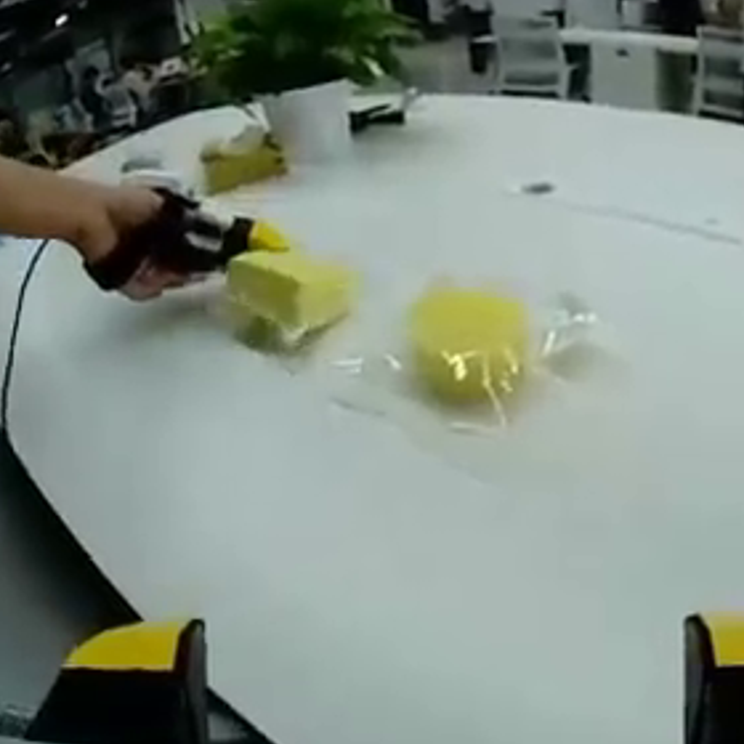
<question>Quick check: width of the yellow silicone block at pixel (471,336)? [centimetres] Use a full sentence.</question>
<answer>The real-world width of the yellow silicone block at pixel (471,336) is close to 7.1 centimeters.</answer>
<question>Say the depth of the yellow silicone block at pixel (471,336). [centimetres] Use a full sentence.</question>
<answer>The estimated depth of the yellow silicone block at pixel (471,336) from the camera is 34.5 centimeters.</answer>
